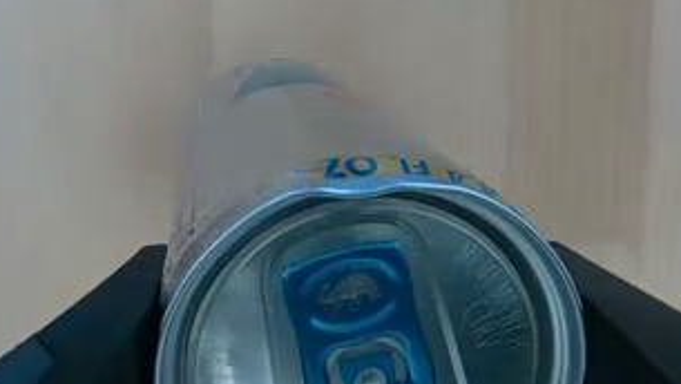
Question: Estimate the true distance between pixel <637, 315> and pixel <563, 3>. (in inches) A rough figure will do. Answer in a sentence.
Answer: Measured in 3D, the distance from pixel <637, 315> to pixel <563, 3> is 7 inches.

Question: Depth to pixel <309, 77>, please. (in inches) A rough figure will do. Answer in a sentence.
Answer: Pixel <309, 77> sits 9 inches from the camera.

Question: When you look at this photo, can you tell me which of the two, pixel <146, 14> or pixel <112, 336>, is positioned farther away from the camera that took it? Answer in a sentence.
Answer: Comparing pixel <112, 336> and pixel <146, 14>, the more distant object is pixel <146, 14>.

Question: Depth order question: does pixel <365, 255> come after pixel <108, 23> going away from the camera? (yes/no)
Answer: no

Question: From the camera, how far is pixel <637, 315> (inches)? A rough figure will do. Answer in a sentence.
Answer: The z-distance from the camera to pixel <637, 315> is 3 inches.

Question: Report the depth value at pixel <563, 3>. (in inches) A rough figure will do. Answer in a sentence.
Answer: In camera coordinates, pixel <563, 3> has a depth of 9 inches.

